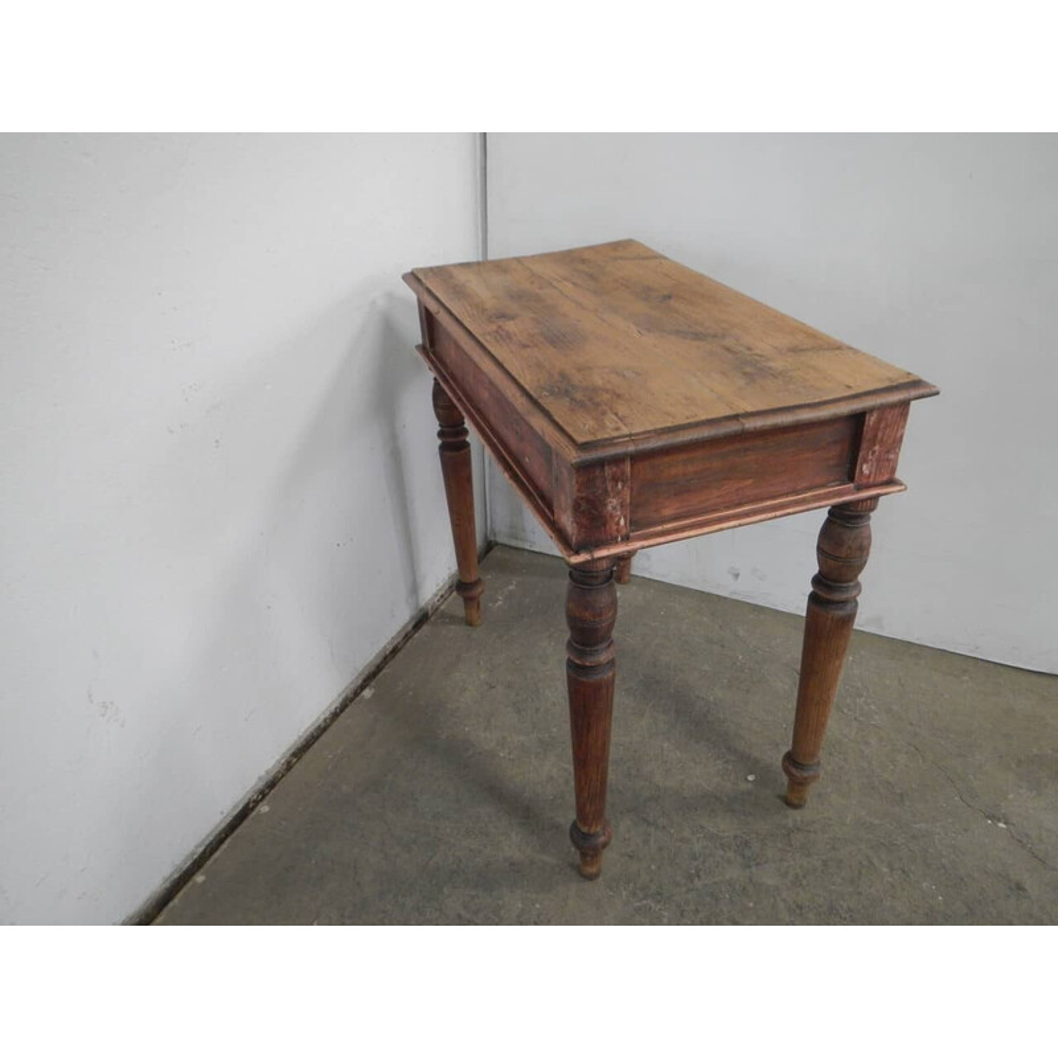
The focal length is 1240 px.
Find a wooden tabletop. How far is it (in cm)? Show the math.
Location: (651, 347)
Opposite edges: (409, 283), (929, 394)
Size in pixels = √((929 - 409)² + (394 - 283)²) = 532 px
Real size ≈ 92.8 cm
Depth = focal length × real size / size in pixels = 1240 × 92.8 / 532 = 216.3 cm
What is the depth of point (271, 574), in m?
2.515
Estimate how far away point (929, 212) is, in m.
2.580
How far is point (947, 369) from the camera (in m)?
2.710
